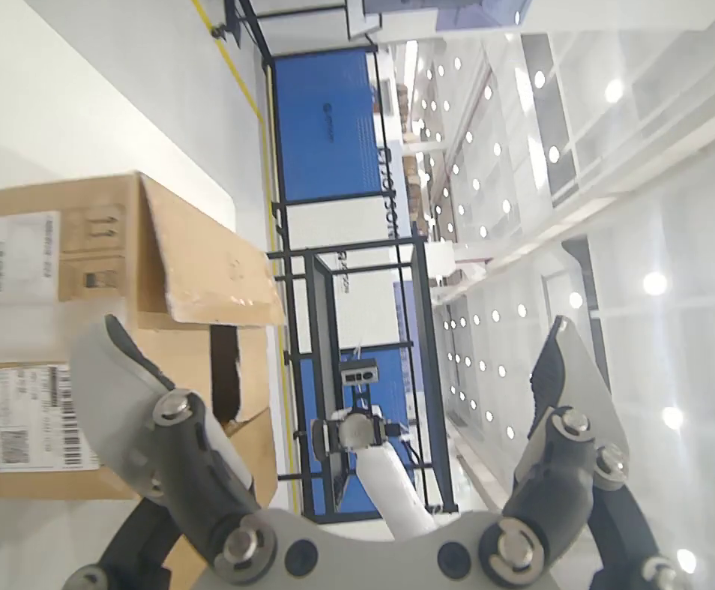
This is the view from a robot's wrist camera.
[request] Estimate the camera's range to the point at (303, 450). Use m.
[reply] Relative to the camera, the point at (303, 450) sits at a depth of 3.32 m.
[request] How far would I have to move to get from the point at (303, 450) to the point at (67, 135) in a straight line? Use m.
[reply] The straight-line distance between the point at (303, 450) and the point at (67, 135) is 3.34 m.
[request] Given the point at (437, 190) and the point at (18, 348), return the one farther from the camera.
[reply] Of the two, the point at (437, 190) and the point at (18, 348), the farther is the point at (437, 190).
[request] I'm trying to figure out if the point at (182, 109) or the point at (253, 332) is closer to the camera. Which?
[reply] Of the point at (253, 332) and the point at (182, 109), the one nearer the lens is the point at (253, 332).
